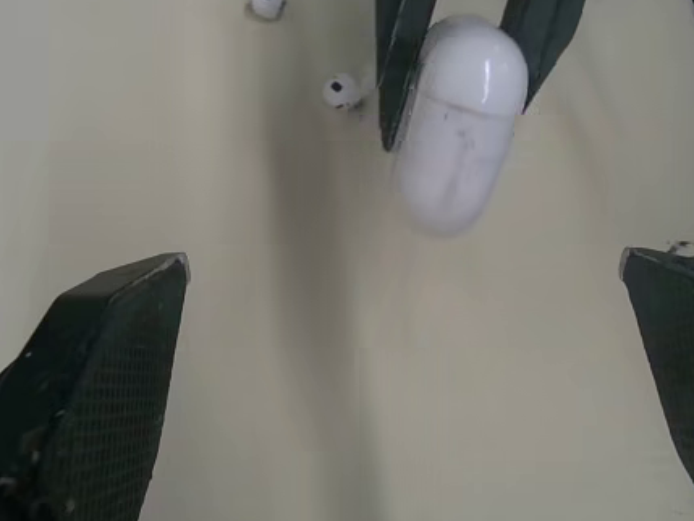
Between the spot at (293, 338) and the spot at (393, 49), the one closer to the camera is the spot at (393, 49).
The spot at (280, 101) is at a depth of 9.1 inches.
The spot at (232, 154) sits 8.7 inches from the camera.
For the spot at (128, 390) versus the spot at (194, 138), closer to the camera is the spot at (128, 390).
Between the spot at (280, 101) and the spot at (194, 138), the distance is 1.3 inches.
